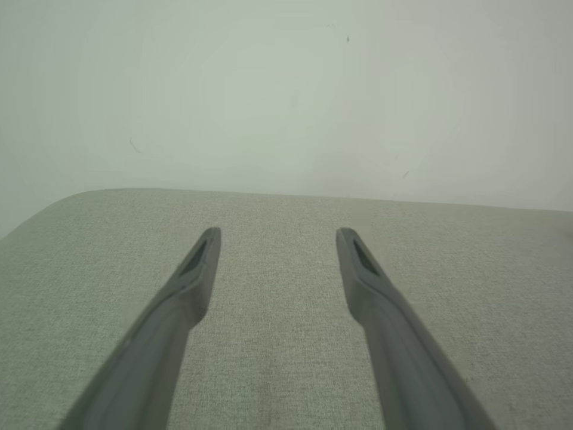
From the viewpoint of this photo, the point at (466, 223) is 42.4cm away.
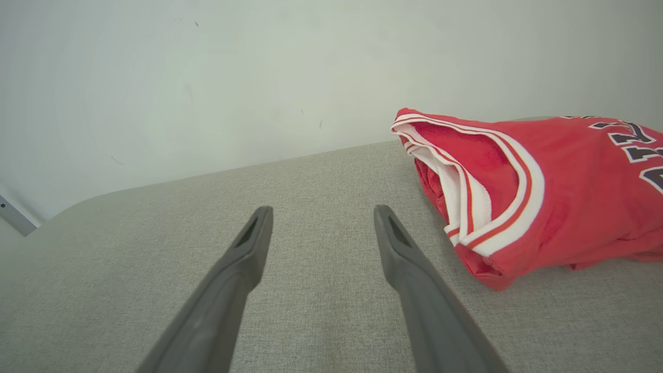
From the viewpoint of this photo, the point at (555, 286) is 17.4cm away.
